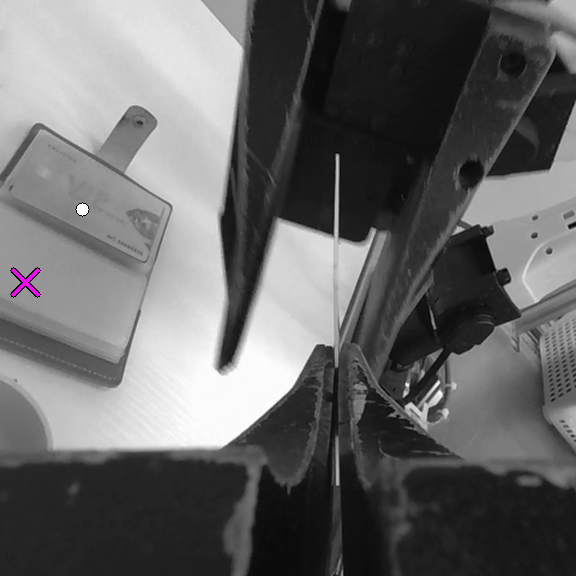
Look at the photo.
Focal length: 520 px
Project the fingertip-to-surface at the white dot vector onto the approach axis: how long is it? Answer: Approx. 164 millimeters.
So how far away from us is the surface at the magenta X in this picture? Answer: Approx. 279 millimeters.
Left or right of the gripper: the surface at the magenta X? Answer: Left.
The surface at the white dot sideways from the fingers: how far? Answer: 161 millimeters to the left.
